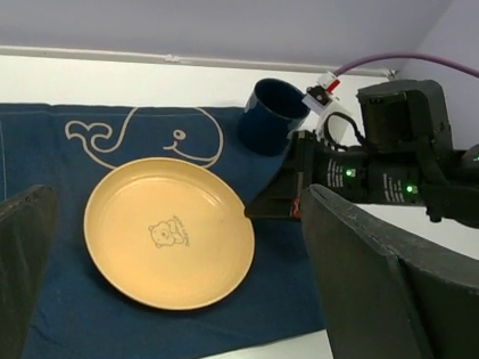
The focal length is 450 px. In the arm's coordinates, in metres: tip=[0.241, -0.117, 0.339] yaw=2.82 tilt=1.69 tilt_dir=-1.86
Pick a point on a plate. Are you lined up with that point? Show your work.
Plate: at (167, 233)
Where the gripper would land, going straight down: below the picture
Error right in the picture ≈ 0.063 m
Error up in the picture ≈ 0.213 m
Picture right, in the arm's axes = (cos(yaw), sin(yaw)) = (cos(2.82), sin(2.82)) = (-0.949, 0.316)
Picture up, in the arm's axes = (-sin(yaw), cos(yaw)) = (-0.316, -0.949)
Move = error right × picture right + error up × picture up = 0.063 × (-0.949, 0.316) + 0.213 × (-0.316, -0.949) = (-0.127, -0.182) m
New position = tip + move = (0.241, -0.117) + (-0.127, -0.182) = (0.114, -0.299) m
Length of the move = √((-0.127)² + (-0.182)²) = 0.222 m
Lined up (within 0.02 m)? 0.222 ≥ 0.02, so no
